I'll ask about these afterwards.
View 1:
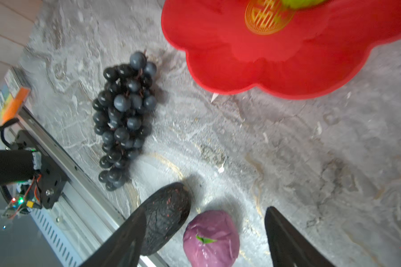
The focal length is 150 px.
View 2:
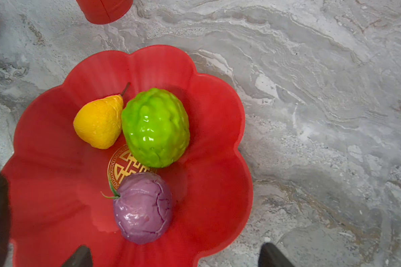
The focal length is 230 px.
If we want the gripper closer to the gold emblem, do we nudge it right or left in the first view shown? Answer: right
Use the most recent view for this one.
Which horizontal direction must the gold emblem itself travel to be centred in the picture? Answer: right
